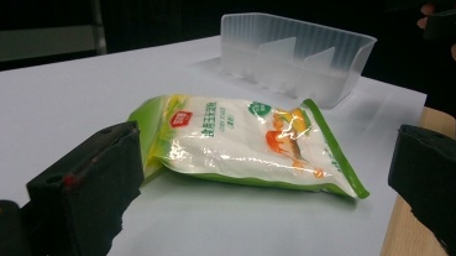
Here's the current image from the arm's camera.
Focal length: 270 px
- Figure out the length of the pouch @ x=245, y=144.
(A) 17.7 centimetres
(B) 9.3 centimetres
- (A)
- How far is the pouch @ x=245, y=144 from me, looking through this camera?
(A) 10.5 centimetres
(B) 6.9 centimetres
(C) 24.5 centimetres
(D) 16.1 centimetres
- (C)
